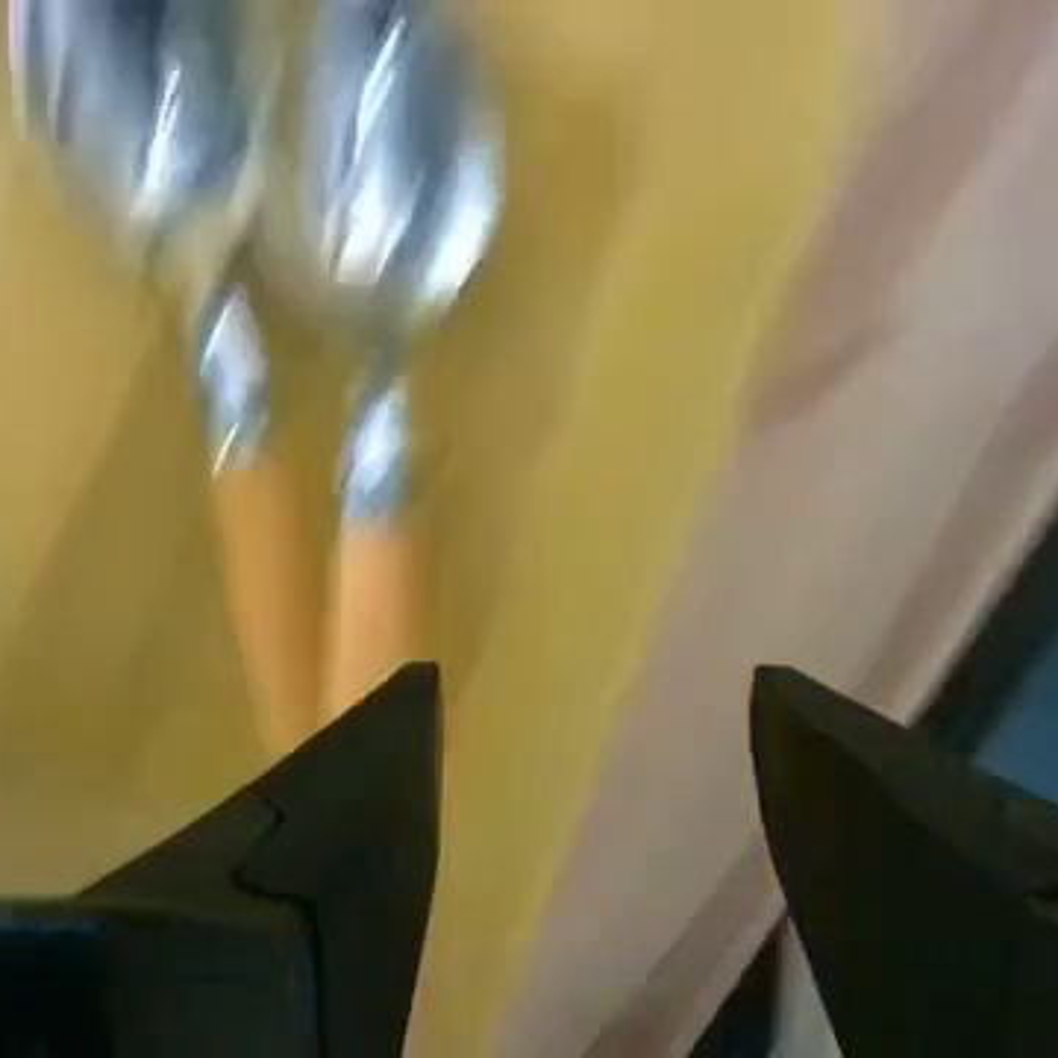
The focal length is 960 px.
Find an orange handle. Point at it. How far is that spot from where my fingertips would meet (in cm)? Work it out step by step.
Where the fingertips would meet: at (602, 703), depth ~ 11.0 cm
Orange handle: at (260, 542), depth ~ 17.7 cm
Ahead = object depth - fingertip depth = 17.7 - 11.0 = 6.7 cm
Right of the fingertips ~ -5.7 cm
Down from the fingertips ~ -1.8 cm
Total distance = sqrt(ahead**2 + right**2 + down**2) = sqrt(6.7**2 + (-5.7)**2 + (-1.8)**2) = 9.0 cm
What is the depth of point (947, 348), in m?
0.206
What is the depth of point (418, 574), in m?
0.197
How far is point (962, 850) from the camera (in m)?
0.065
